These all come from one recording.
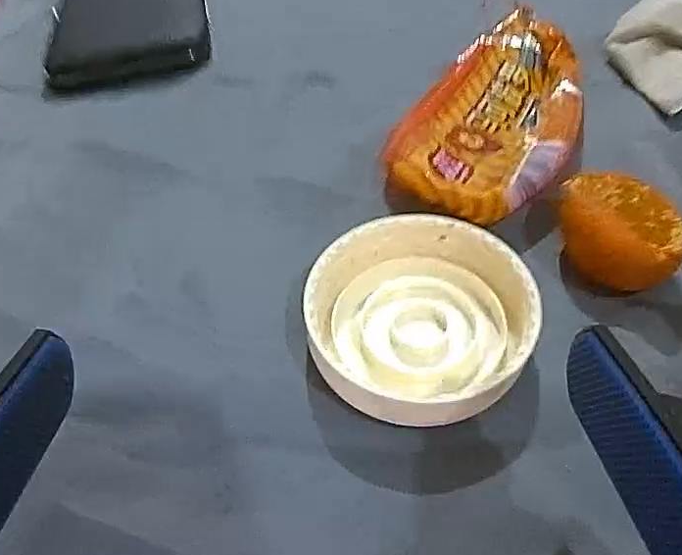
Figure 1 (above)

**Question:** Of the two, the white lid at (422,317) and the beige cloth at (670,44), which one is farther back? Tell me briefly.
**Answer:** Probably the beige cloth.

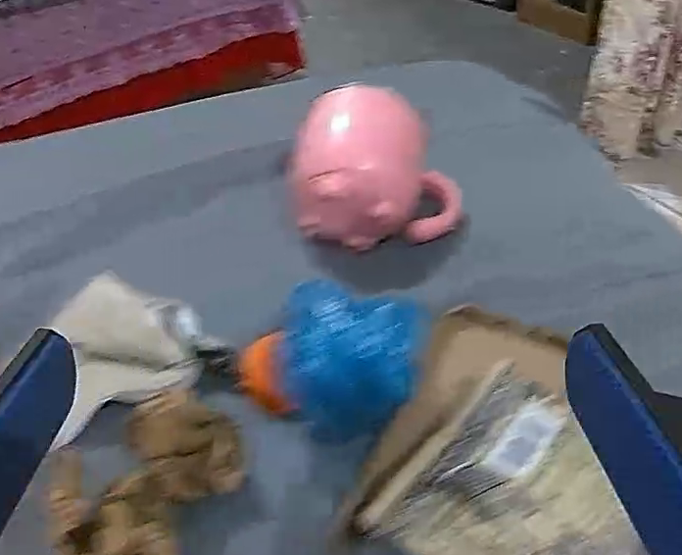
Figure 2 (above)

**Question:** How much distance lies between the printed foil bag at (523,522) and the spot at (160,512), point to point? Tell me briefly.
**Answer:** About 5.4 inches.

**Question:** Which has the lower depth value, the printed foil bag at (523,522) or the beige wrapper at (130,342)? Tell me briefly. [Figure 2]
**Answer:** The printed foil bag, by the look of it.

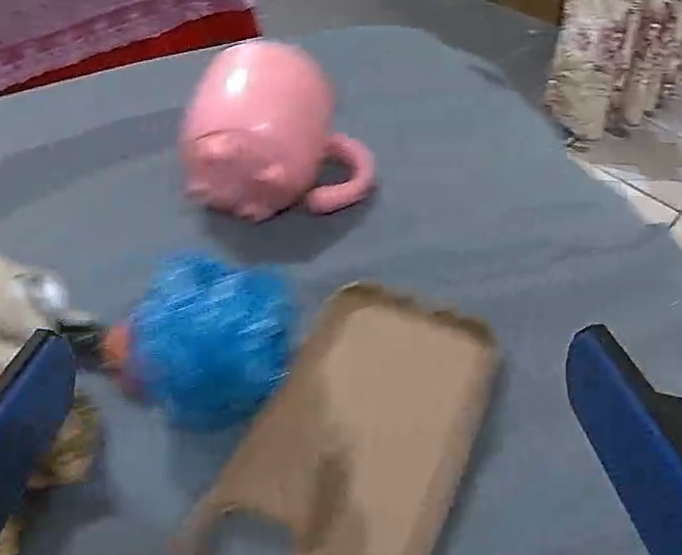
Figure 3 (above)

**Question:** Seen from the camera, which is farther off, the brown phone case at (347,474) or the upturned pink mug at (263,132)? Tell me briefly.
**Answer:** Farther: the upturned pink mug

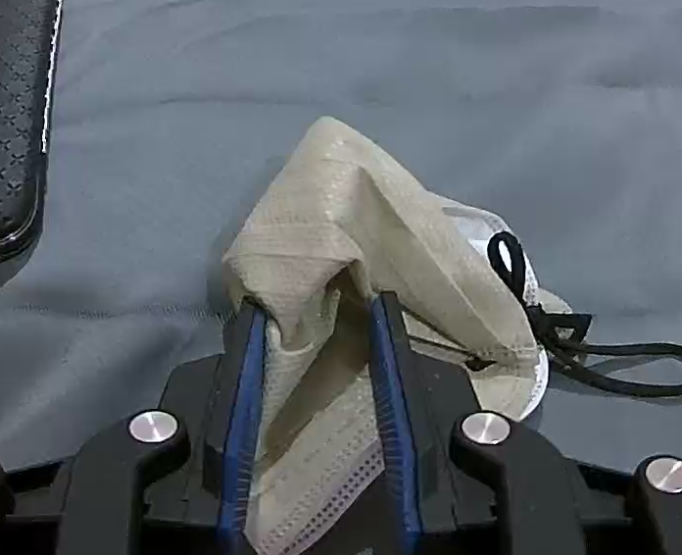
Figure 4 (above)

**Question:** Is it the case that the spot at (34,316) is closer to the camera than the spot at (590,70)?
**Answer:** Yes.

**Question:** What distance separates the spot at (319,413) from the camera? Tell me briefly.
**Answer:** Roughly 4.7 inches from the viewpoint.

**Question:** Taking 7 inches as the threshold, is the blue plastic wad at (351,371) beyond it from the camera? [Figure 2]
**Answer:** Yes.

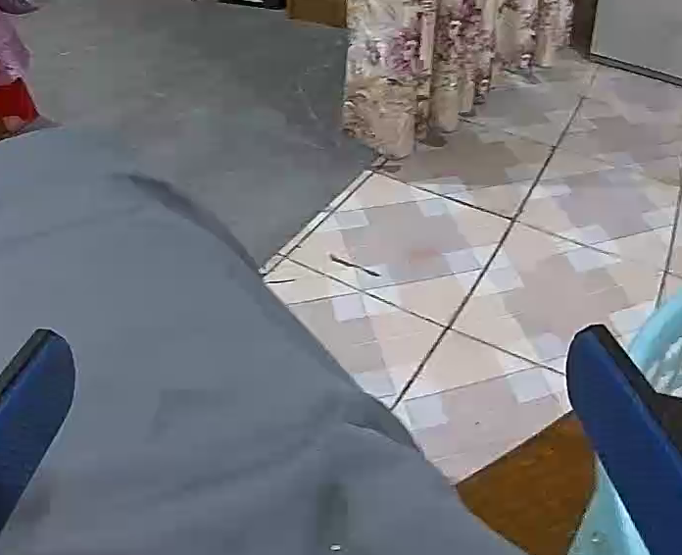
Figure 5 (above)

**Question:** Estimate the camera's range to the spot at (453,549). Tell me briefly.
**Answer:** The camera is 7.7 inches from the spot at (453,549).

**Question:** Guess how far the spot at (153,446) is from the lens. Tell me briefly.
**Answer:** The camera is 8.7 inches from the spot at (153,446).

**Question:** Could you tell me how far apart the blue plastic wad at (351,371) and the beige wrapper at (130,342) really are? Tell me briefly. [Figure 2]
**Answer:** Best guess: 4.3 inches.

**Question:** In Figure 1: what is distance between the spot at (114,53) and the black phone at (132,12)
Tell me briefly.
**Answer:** Around 1.6 inches, point to point.

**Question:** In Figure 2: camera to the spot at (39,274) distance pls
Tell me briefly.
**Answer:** 12.7 inches, roughly.

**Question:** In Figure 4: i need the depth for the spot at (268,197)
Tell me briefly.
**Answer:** Looks like 4.8 inches.

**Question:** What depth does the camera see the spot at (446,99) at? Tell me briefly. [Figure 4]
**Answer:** 7.5 inches or so.

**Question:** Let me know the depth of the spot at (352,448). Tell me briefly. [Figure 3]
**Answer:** 8.7 inches.

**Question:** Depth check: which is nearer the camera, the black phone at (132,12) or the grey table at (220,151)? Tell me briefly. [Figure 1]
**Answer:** It's the grey table.

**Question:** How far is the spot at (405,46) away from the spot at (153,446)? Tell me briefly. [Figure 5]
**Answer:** Looks like 36.1 inches.

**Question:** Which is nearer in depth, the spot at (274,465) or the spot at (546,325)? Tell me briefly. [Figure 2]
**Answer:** That's the spot at (274,465).

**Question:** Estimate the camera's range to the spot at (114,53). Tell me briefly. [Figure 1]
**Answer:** Its depth is about 9.6 inches.

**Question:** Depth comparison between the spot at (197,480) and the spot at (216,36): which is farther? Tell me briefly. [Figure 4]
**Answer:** The more distant is the spot at (216,36).

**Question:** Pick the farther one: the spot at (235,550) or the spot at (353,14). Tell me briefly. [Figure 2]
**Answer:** The spot at (353,14) is further away.

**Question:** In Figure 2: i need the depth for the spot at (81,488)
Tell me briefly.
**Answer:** Around 9.3 inches.

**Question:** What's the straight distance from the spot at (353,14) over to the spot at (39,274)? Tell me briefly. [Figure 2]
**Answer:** Straight line: 76.1 inches.

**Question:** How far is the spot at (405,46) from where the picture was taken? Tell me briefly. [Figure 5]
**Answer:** The depth is 39.0 inches.

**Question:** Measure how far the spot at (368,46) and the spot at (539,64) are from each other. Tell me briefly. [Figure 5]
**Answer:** Just about 25.3 inches.

